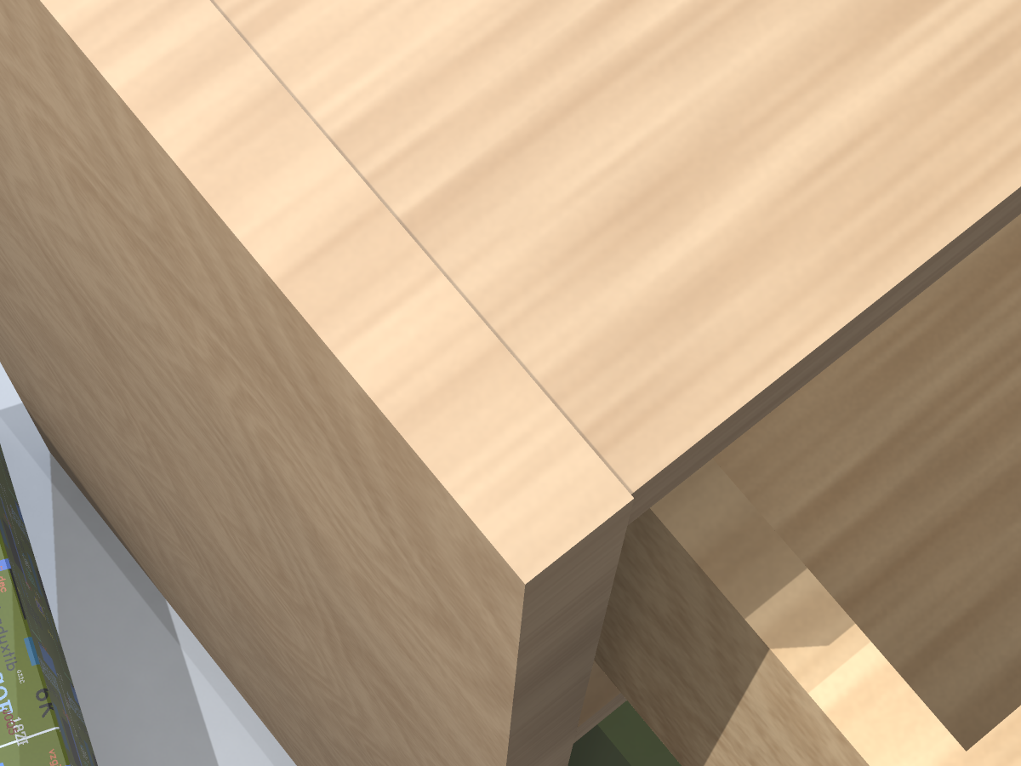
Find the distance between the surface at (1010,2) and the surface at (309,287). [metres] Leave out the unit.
0.068
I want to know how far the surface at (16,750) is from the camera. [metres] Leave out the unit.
0.594
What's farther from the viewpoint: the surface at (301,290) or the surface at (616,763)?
surface at (616,763)
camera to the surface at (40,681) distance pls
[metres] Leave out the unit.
0.599
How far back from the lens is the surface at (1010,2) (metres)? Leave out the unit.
0.227
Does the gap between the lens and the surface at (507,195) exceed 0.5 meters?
No
